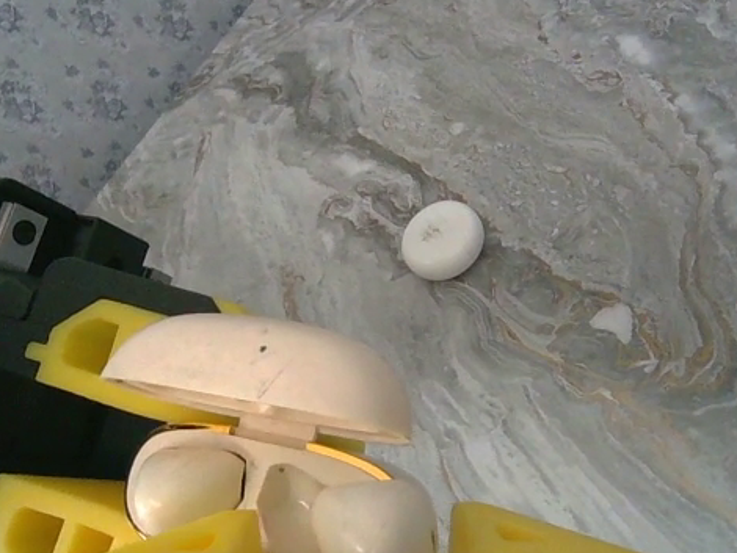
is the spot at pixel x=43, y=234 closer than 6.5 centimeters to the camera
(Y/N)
N
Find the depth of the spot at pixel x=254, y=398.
8.2 centimeters
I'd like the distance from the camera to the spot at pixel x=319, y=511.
8.5 centimeters
